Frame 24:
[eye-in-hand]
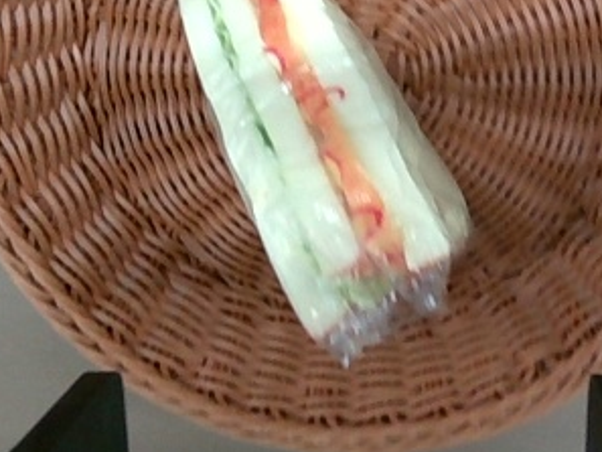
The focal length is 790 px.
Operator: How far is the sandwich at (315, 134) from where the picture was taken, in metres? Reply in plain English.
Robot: The sandwich at (315, 134) appears at a camera distance of 0.237 m.
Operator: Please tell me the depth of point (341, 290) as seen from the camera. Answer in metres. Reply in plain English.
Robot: From the viewpoint of this photo, point (341, 290) is 0.222 m away.
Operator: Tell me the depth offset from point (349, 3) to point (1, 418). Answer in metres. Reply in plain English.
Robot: The camera's distance to point (1, 418) is greater than its distance to point (349, 3) by 0.112 m.
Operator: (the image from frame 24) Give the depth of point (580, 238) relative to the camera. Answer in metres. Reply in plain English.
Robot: The z-distance from the camera to point (580, 238) is 0.316 m.
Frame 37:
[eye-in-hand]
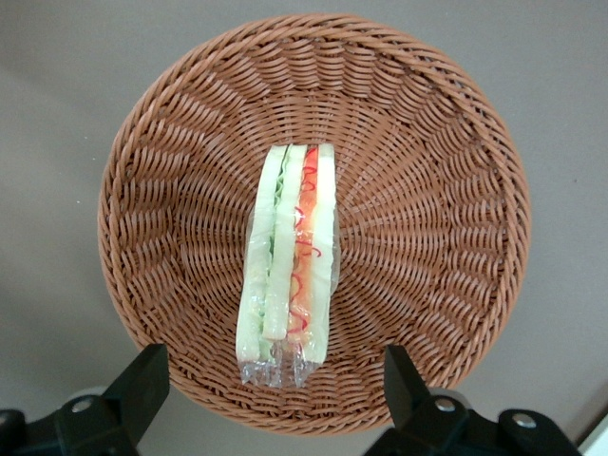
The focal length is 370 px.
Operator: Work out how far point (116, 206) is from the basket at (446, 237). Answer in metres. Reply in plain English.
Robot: Straight-line distance, point (116, 206) to the basket at (446, 237): 0.244 m.
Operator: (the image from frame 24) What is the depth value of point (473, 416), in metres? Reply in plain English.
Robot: The estimated depth of point (473, 416) from the camera is 0.311 m.
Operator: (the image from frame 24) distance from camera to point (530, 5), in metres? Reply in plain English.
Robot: Point (530, 5) appears at a camera distance of 0.290 m.
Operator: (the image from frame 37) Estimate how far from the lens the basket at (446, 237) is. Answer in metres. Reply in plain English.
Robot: The basket at (446, 237) has a depth from the camera of 0.290 m.
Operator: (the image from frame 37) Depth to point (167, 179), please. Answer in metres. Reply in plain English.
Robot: The camera sees point (167, 179) at a depth of 0.277 m.
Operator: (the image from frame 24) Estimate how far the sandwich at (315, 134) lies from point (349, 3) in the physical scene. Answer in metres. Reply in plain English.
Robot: Point (349, 3) and the sandwich at (315, 134) sit about 0.086 m from each other.
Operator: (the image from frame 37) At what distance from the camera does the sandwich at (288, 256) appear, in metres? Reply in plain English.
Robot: The camera is separated from the sandwich at (288, 256) by 0.211 m.
